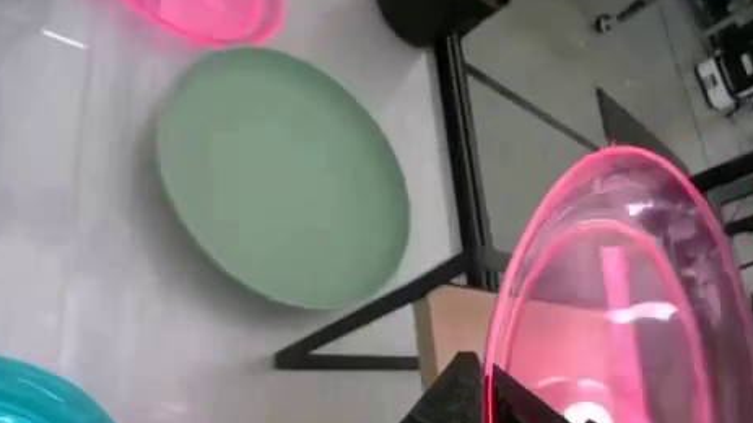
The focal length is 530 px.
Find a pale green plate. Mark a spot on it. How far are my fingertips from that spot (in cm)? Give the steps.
Where the fingertips would meet: at (475, 371), depth ≈ 10.9 cm
Pale green plate: at (282, 174), depth ≈ 39.2 cm
Forward = object depth - fingertip depth = 39.2 - 10.9 = 28.3 cm
Right of the fingertips ≈ -11.6 cm
Down from the fingertips ≈ -9.8 cm
Straight-line distance = √(forward² + right² + down²) = √(28.3² + (-11.6)² + (-9.8)²) = 32.1 cm
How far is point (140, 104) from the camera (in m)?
0.330
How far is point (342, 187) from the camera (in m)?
0.432
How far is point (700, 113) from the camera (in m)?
4.853
